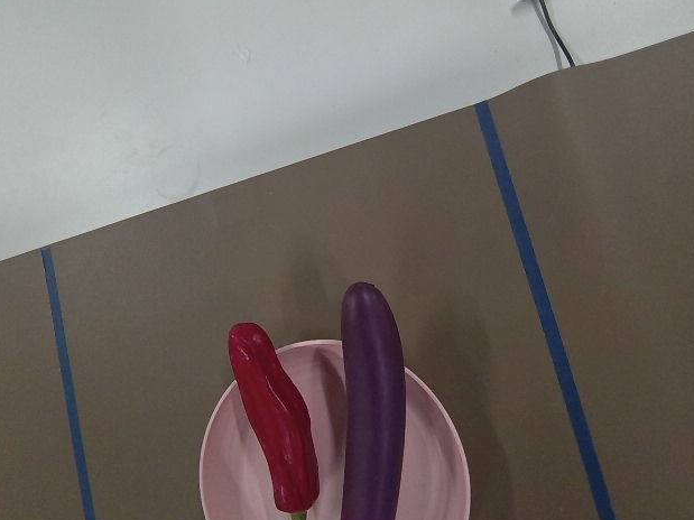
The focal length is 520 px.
Query: Any idea how far pixel (136, 386) is from pixel (117, 323)? Use centimeters. Tell me briefly.
Result: Best guess: 5.8 cm.
Query: Is pixel (470, 25) or pixel (321, 427) the nearer one? Tell me briefly.
Result: Going with pixel (321, 427).
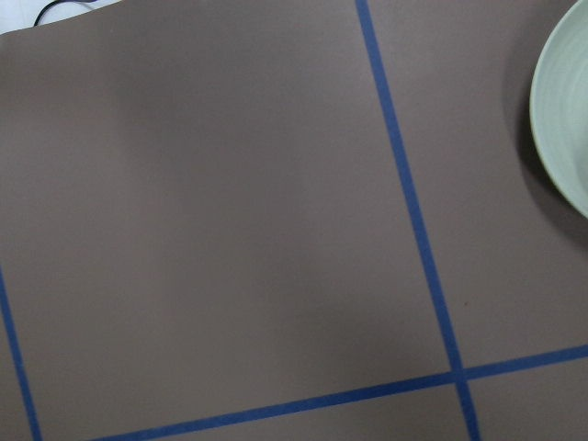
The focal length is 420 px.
Query: Any idea how far pixel (167, 423) is from pixel (317, 158)? Use centimeters. Tell me briefly.
Result: Best guess: 27.5 cm.
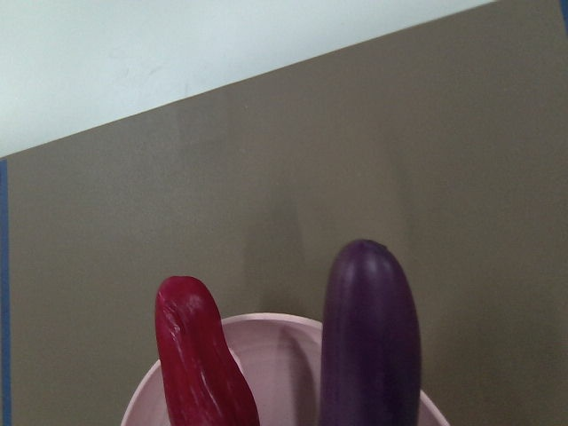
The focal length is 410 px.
Query: Any idea how far pixel (420, 73) is from pixel (119, 318)? Use centimeters. Tell me briefly.
Result: Best guess: 24.7 cm.
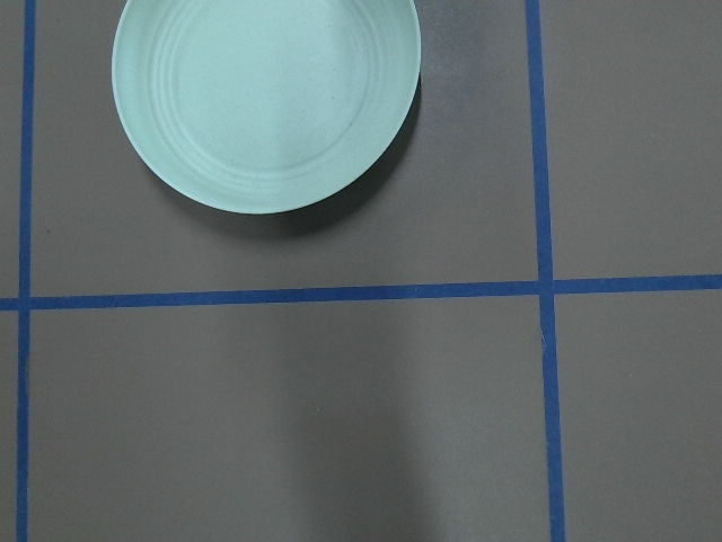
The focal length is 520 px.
Query: Any idea how far pixel (157, 227) is from pixel (676, 105)? Use centimeters. Tell me briefly.
Result: Best guess: 39.7 cm.
